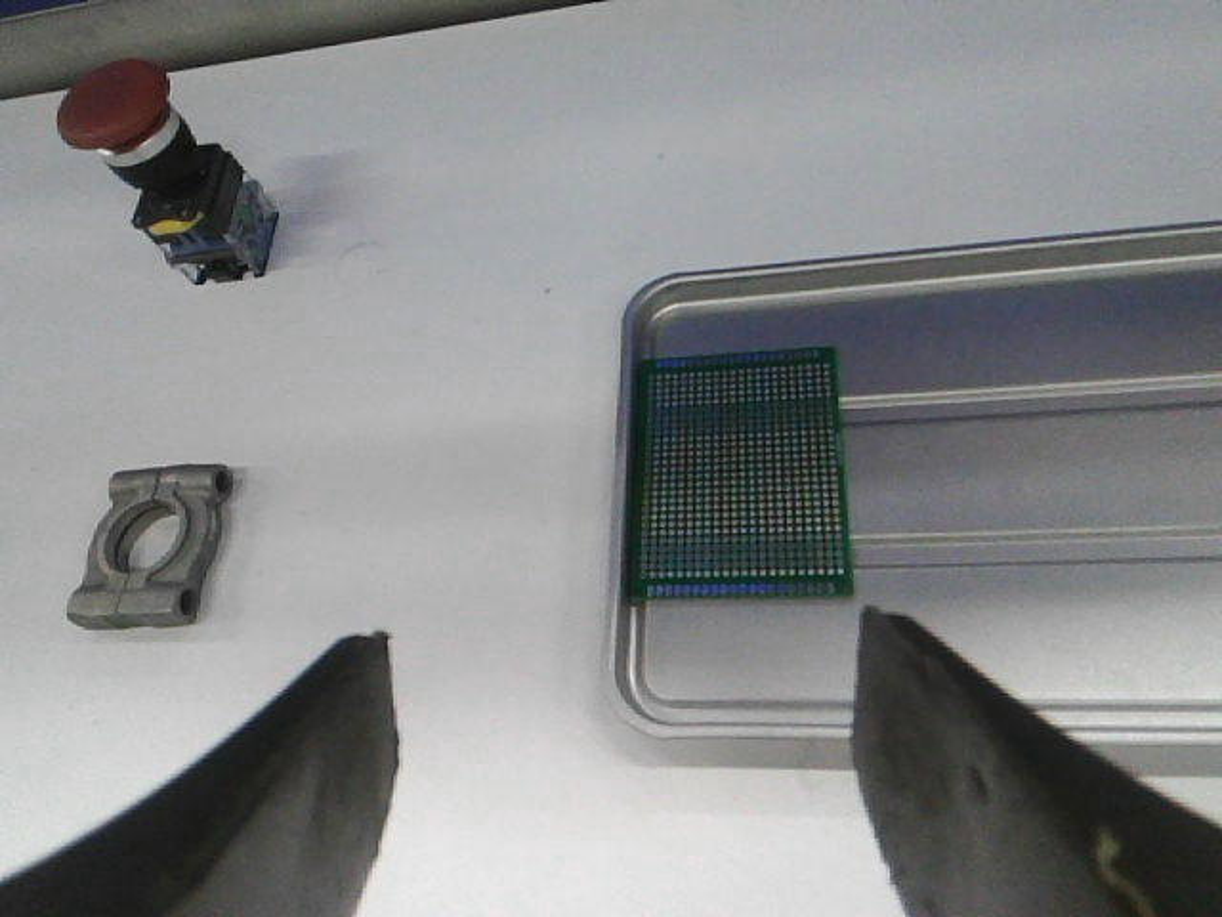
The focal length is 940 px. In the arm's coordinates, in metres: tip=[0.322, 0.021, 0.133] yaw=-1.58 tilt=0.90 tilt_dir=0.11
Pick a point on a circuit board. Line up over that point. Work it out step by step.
Circuit board: at (743, 478)
Where the gripper would land: (717, 842)
Gap right in the image ≈ 0.015 m
Gap up in the image ≈ 0.095 m
Image right, in the arm's axes = (cos(yaw), sin(yaw)) = (cos(-1.58), sin(-1.58)) = (-0.009, -1.000)
Image up, in the arm's axes = (-sin(yaw), cos(yaw)) = (1.000, -0.009)
Move = gap right × image right + gap up × image up = 0.015 × (-0.009, -1.000) + 0.095 × (1.000, -0.009) = (0.095, -0.016) m
Target = tip + move = (0.322, 0.021) + (0.095, -0.016) = (0.417, 0.005) m
Length of the move = √(0.095² + (-0.016)²) = 0.096 m
Lined up already (within 0.02 m)? 0.096 ≥ 0.02, so no
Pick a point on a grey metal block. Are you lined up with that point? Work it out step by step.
Grey metal block: at (153, 547)
Where the gripper would land: (717, 842)
Gap right in the image ≈ -0.174 m
Gap up in the image ≈ 0.095 m
Image right, in the arm's axes = (cos(yaw), sin(yaw)) = (cos(-1.58), sin(-1.58)) = (-0.009, -1.000)
Image up, in the arm's axes = (-sin(yaw), cos(yaw)) = (1.000, -0.009)
Move = gap right × image right + gap up × image up = -0.174 × (-0.009, -1.000) + 0.095 × (1.000, -0.009) = (0.097, 0.173) m
Target = tip + move = (0.322, 0.021) + (0.097, 0.173) = (0.419, 0.194) m
Length of the move = √(0.097² + 0.173²) = 0.198 m
Lined up (within 0.02 m)? 0.198 ≥ 0.02, so no
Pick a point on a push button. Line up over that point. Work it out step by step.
Push button: at (161, 161)
Where the gripper would land: (717, 842)
Gap right in the image ≈ -0.164 m
Gap up in the image ≈ 0.210 m
Image right, in the arm's axes = (cos(yaw), sin(yaw)) = (cos(-1.58), sin(-1.58)) = (-0.009, -1.000)
Image up, in the arm's axes = (-sin(yaw), cos(yaw)) = (1.000, -0.009)
Move = gap right × image right + gap up × image up = -0.164 × (-0.009, -1.000) + 0.210 × (1.000, -0.009) = (0.211, 0.162) m
Target = tip + move = (0.322, 0.021) + (0.211, 0.162) = (0.533, 0.183) m
Length of the move = √(0.211² + 0.162²) = 0.266 m
Lined up already (within 0.02 m)? 0.266 ≥ 0.02, so no
